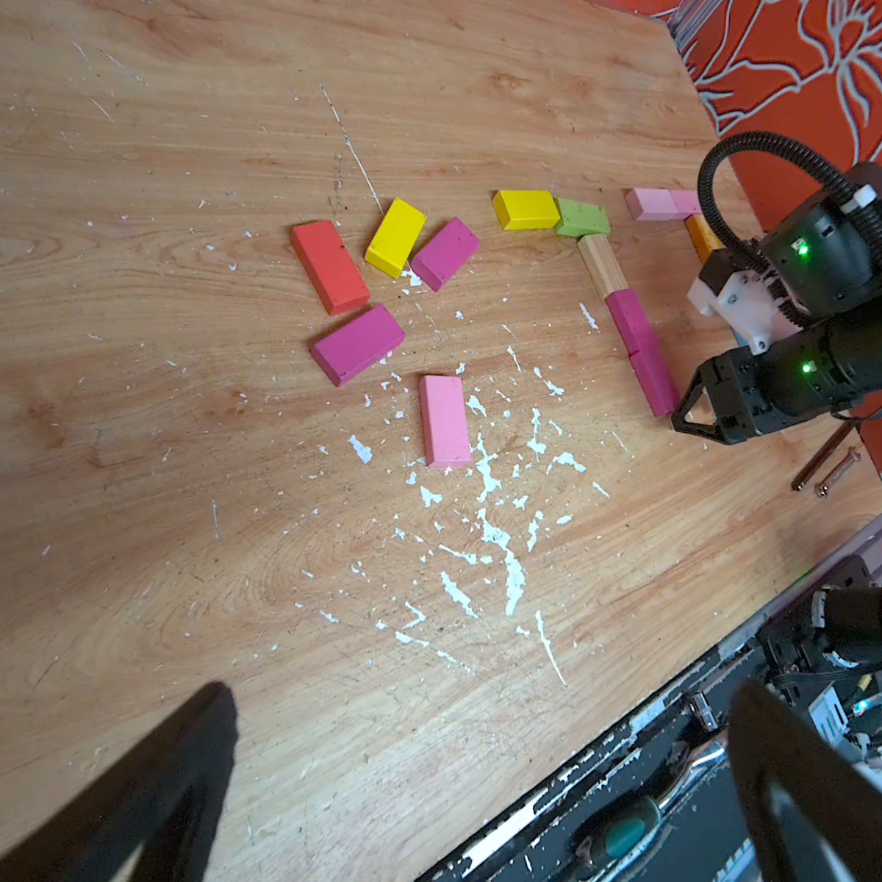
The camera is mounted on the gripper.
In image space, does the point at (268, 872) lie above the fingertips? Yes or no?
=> no
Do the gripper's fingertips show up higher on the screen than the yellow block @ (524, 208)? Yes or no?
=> no
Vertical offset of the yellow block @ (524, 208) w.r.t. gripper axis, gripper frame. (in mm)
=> up by 51 mm
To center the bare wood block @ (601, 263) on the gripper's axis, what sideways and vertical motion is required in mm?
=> right by 117 mm, up by 4 mm
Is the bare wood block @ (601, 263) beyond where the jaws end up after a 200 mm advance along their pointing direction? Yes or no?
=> yes
